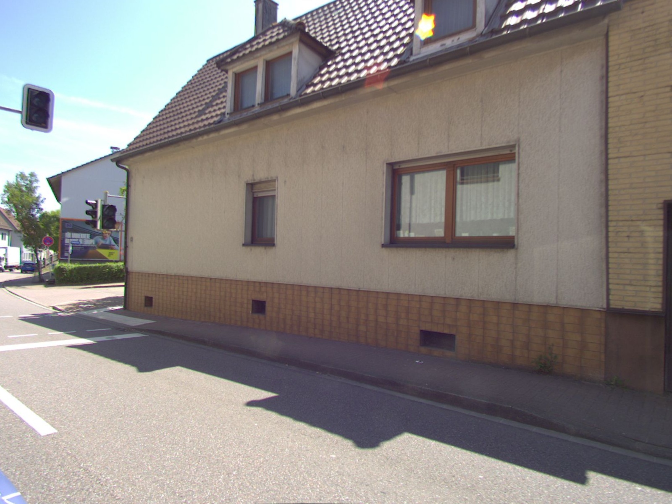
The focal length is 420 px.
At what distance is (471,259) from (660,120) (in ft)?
8.61

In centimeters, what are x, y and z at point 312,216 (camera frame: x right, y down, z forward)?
(-47, -67, 815)

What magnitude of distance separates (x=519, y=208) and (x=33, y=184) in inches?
1208

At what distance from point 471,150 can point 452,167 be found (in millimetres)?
373

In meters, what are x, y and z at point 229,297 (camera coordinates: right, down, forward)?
(-2.47, 1.03, 9.60)

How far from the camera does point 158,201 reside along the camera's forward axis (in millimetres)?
11591

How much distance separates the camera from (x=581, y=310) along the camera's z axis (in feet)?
17.9

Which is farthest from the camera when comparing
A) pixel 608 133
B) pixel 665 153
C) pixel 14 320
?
pixel 14 320

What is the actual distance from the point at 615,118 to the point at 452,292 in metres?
2.92

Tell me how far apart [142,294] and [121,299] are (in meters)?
3.61

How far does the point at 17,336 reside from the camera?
7781 mm

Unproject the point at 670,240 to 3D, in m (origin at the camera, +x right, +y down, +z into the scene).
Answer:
(3.72, -0.13, 4.91)

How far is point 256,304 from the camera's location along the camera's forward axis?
9277 mm

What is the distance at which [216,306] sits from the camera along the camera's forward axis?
9.94 meters

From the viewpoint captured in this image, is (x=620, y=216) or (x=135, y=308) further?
(x=135, y=308)

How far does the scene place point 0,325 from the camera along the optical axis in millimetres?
9260

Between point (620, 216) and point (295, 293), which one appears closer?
point (620, 216)

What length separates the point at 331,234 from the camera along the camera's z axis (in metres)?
7.87

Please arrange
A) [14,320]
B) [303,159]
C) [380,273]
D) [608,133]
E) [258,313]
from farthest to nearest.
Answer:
[14,320]
[258,313]
[303,159]
[380,273]
[608,133]

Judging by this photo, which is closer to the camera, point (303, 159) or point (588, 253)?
point (588, 253)

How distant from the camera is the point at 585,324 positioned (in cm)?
542

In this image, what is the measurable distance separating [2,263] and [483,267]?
66.9 metres

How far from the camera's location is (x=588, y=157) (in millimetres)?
5405
